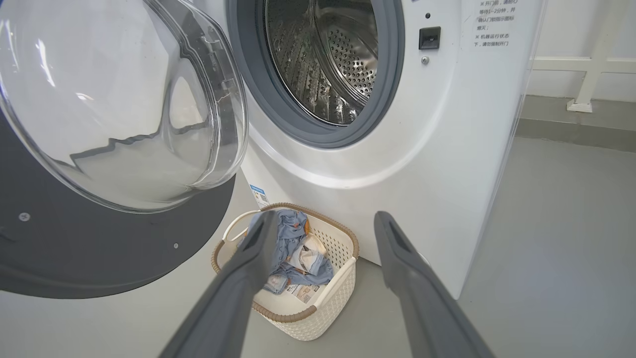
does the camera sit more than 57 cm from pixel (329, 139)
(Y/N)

N

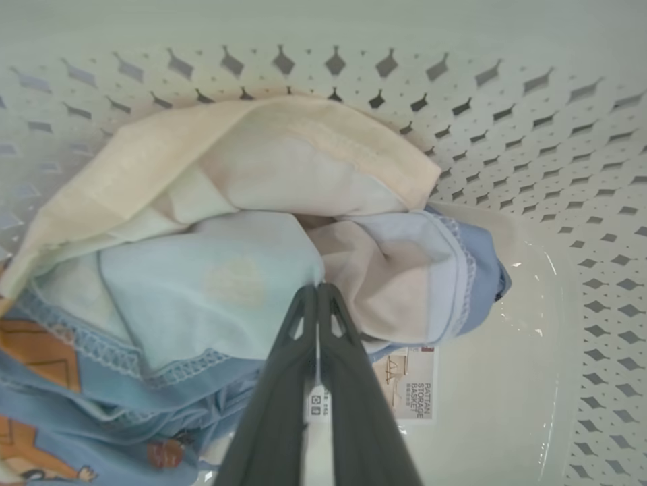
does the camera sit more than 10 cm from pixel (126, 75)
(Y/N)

N

